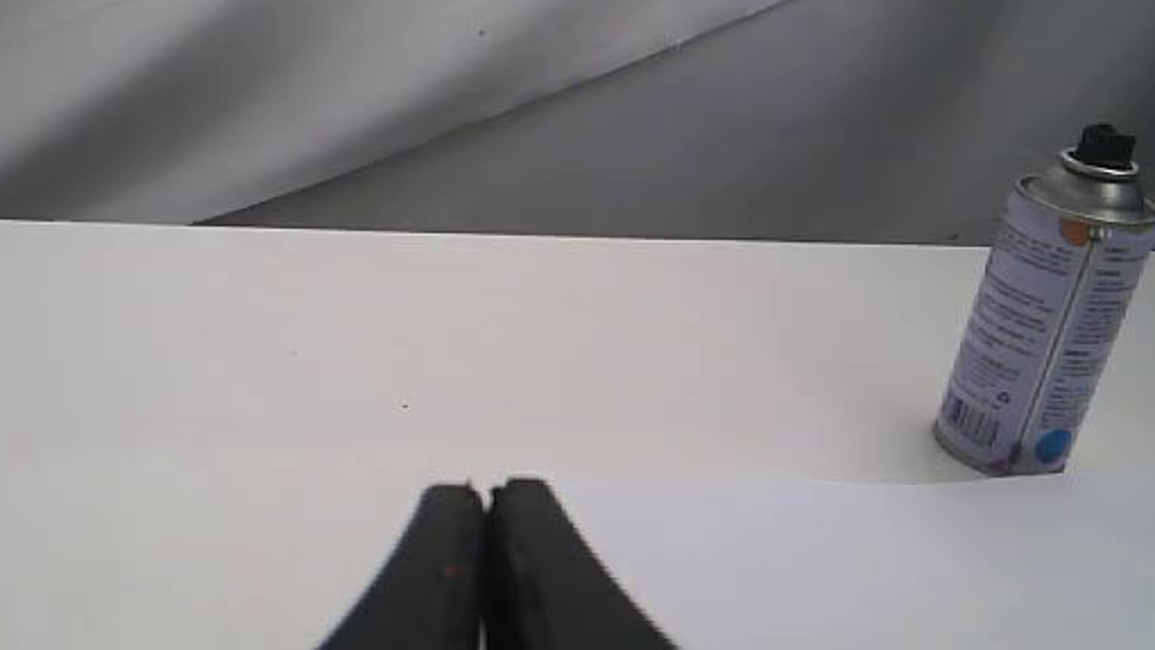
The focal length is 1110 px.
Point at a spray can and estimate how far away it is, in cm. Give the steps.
Position in the image: (1051, 313)
Edges: (980, 471), (1118, 129)
Apparent size = sqrt((1118 - 980)**2 + (471 - 129)**2) = 369 px
Real size ~ 16.7 cm
Distance from the camera = focal length * real size / apparent size = 1110 * 16.7 / 369 = 50.2 cm
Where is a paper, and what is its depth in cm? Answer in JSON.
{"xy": [888, 633], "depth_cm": 42.5}
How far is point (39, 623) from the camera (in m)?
0.389
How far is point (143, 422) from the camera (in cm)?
50.7
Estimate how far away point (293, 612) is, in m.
0.406
